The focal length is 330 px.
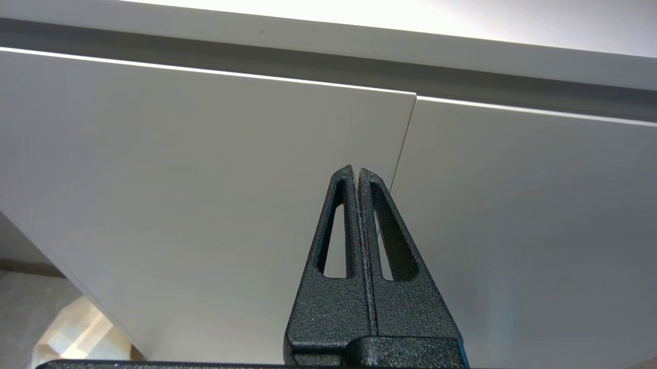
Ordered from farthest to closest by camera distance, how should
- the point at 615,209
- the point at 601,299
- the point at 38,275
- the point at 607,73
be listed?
the point at 38,275
the point at 601,299
the point at 615,209
the point at 607,73

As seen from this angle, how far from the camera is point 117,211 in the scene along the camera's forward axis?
0.399m

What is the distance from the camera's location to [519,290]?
0.398 m

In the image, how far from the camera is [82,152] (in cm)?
34.1

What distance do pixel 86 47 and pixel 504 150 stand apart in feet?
1.151

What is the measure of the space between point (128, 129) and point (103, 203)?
0.136m

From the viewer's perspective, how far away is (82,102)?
0.297 m

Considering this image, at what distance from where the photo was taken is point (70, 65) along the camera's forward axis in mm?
274

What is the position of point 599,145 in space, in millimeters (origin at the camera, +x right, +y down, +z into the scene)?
(204, -33, 249)

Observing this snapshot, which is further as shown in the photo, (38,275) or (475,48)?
(38,275)

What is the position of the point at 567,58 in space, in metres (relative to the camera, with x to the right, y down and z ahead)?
(0.163, -0.090, 0.226)

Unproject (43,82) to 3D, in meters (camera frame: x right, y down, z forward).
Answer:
(-0.250, -0.094, 0.288)

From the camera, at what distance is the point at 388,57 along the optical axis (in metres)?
0.246

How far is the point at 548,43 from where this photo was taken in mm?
226

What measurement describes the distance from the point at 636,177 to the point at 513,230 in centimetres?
10.2

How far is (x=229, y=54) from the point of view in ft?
0.860

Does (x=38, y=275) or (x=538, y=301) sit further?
(x=38, y=275)

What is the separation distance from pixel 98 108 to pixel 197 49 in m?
0.116

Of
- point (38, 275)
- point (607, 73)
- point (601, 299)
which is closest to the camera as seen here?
point (607, 73)

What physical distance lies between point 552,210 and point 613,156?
0.212 ft

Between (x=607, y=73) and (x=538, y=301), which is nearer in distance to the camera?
(x=607, y=73)

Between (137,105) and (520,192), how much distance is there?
0.343 metres

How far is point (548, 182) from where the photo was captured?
0.900 feet
